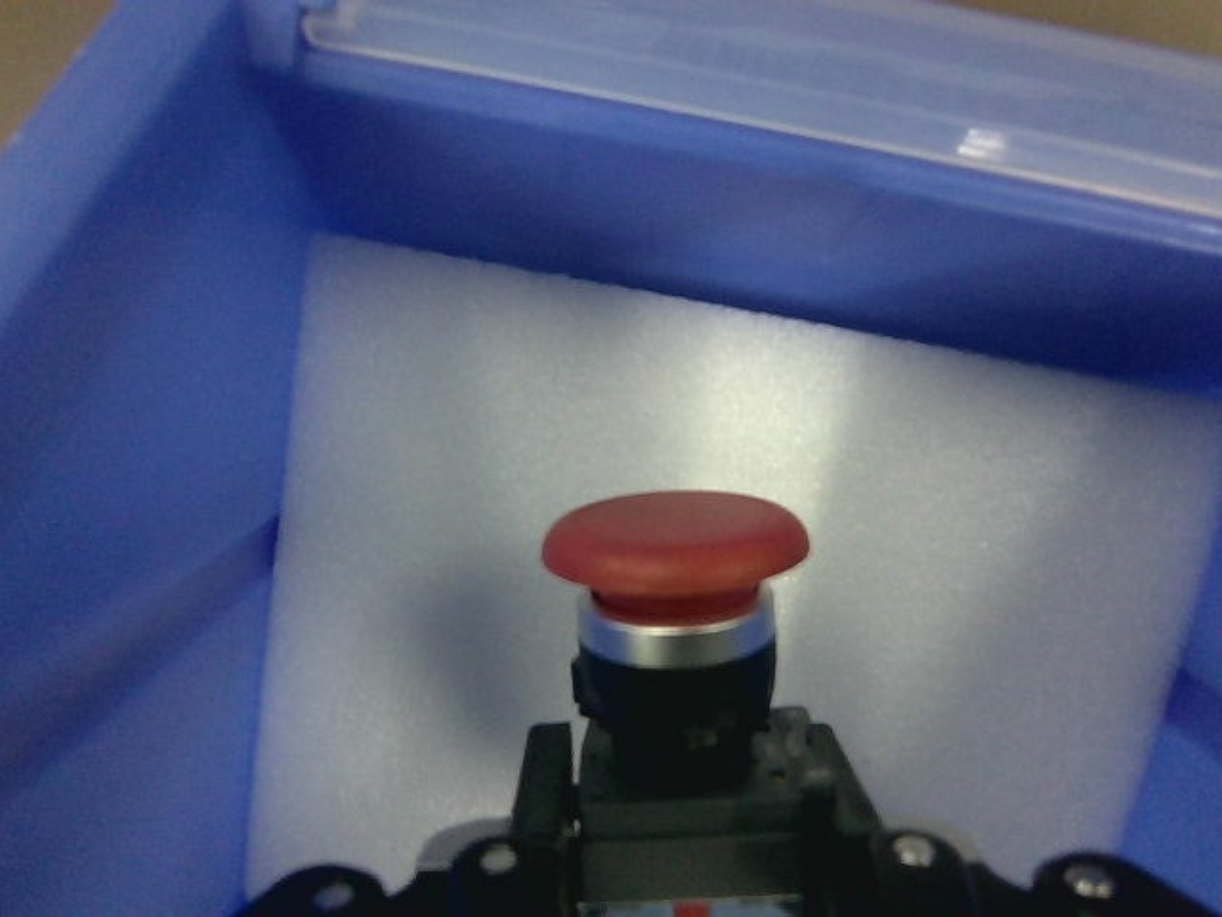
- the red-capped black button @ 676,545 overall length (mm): 40
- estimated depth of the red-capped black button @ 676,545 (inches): 5.1
